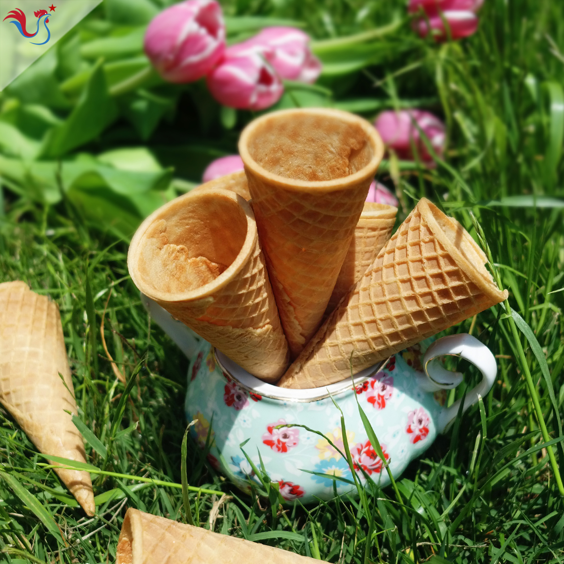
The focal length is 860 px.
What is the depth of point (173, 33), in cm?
47.6
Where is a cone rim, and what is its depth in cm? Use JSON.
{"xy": [313, 184], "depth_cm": 29.0}
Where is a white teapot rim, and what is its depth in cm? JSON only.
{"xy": [290, 392], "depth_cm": 34.0}
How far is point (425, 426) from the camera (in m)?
0.355
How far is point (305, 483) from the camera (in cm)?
34.6
